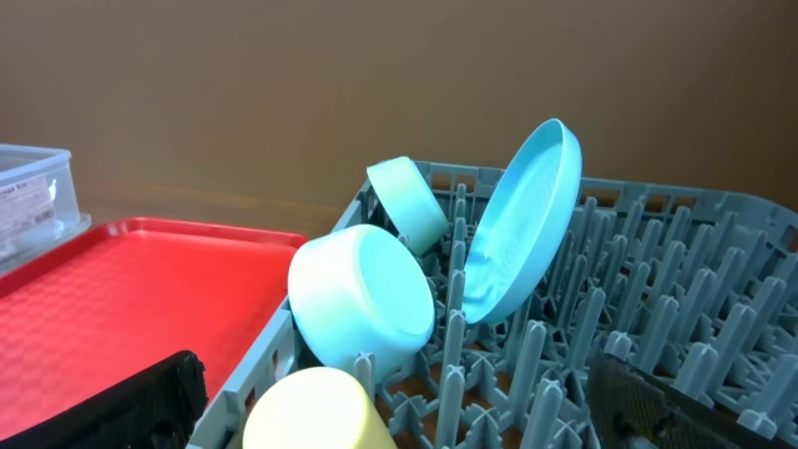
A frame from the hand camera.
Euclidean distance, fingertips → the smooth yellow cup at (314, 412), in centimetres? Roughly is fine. 10 centimetres
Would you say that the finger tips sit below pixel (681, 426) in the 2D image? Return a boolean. false
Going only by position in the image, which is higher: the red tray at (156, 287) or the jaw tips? the red tray at (156, 287)
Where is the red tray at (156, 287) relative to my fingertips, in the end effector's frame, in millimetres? left by 260 millimetres / down by 172 millimetres / forward by 293 millimetres
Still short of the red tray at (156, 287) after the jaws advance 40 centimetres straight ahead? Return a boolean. false
